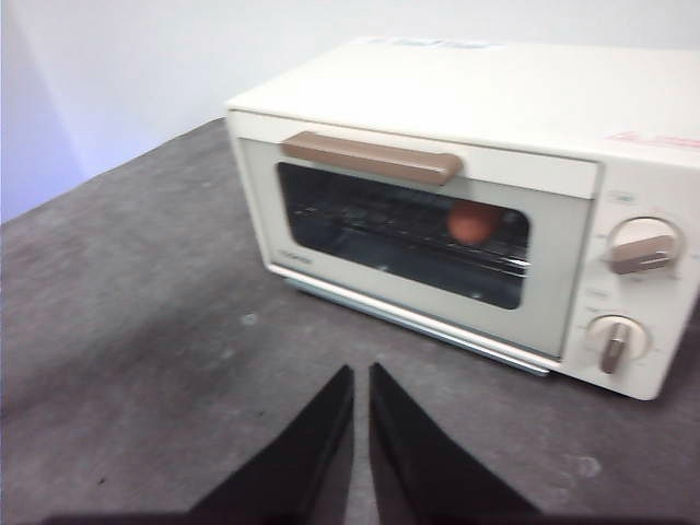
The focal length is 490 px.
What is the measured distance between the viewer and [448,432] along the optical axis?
372 millimetres

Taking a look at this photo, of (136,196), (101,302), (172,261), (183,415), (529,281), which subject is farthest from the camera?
(136,196)

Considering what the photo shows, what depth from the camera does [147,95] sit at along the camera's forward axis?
1043mm

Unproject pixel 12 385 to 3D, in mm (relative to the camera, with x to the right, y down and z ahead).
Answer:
(-317, 115, 453)

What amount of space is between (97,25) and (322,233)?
86.0 cm

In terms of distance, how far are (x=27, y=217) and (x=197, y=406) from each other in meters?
0.498

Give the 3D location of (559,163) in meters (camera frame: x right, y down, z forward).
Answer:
(0.116, -0.056, 0.286)

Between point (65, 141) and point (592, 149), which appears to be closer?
point (592, 149)

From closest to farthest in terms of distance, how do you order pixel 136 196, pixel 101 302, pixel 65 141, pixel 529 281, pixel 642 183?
pixel 642 183, pixel 529 281, pixel 101 302, pixel 136 196, pixel 65 141

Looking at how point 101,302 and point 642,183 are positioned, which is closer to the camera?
point 642,183

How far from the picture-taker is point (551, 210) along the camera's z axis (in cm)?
30.6

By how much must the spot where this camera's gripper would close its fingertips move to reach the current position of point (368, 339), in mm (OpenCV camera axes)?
(8, 44, 335)

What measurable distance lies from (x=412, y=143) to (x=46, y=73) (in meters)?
1.184

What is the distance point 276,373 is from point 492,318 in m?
0.192

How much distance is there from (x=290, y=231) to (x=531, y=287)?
0.229 meters

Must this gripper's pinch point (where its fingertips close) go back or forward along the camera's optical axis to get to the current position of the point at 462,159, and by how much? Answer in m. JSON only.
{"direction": "forward", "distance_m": 0.196}

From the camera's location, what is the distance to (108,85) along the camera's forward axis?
1084 millimetres

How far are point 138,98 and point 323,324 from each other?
834mm

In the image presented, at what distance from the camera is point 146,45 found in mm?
963

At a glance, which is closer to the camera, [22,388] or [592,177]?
[592,177]

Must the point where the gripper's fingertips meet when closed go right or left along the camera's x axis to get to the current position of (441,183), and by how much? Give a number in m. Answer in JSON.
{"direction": "right", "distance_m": 0.051}

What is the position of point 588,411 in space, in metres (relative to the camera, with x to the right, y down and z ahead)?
(0.174, 0.114, 0.375)

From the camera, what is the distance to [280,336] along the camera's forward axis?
472 mm

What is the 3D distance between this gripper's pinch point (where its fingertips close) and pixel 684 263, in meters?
0.240

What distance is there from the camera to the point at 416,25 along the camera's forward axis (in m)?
0.691

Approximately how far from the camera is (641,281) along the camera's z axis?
297 mm

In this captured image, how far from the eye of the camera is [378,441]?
0.100 m
